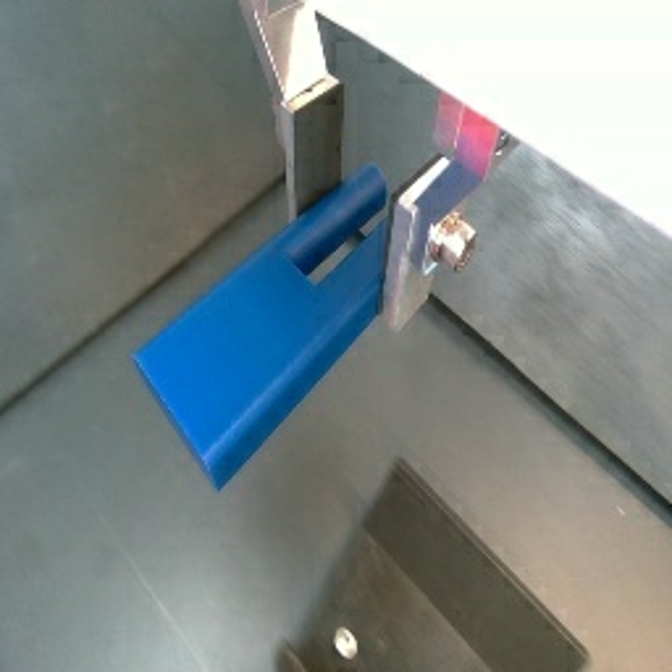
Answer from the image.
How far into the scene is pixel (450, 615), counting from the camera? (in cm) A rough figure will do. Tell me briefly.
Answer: Roughly 23 cm.
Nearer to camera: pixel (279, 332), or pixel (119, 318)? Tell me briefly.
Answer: Going with pixel (279, 332).
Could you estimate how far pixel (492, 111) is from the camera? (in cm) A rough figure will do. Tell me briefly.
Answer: Somewhere near 7 cm.
